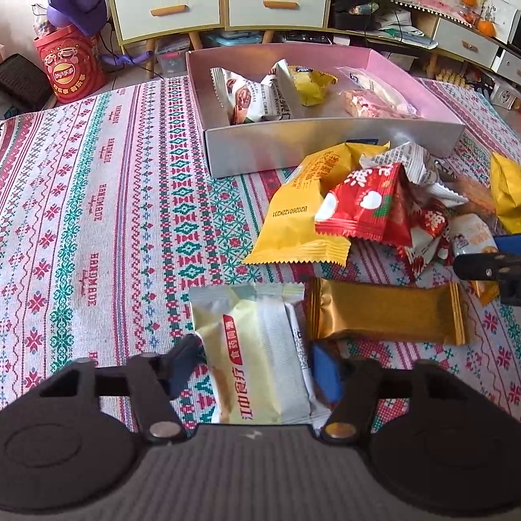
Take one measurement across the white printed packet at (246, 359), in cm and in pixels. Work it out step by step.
True size ≈ 4.7 cm
Edges: (208, 367), (303, 348)
Size in the image = √((303 - 208)² + (367 - 348)²) = 97 px
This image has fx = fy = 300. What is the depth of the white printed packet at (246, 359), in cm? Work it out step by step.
Depth = focal length × true size / size in the image = 300 × 4.7 / 97 = 14.5 cm
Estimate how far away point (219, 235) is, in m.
0.199
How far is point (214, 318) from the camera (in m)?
0.151
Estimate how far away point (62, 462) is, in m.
0.041
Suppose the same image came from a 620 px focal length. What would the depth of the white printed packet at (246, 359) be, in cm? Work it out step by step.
Depth = focal length × true size / size in the image = 620 × 4.7 / 97 = 30.0 cm
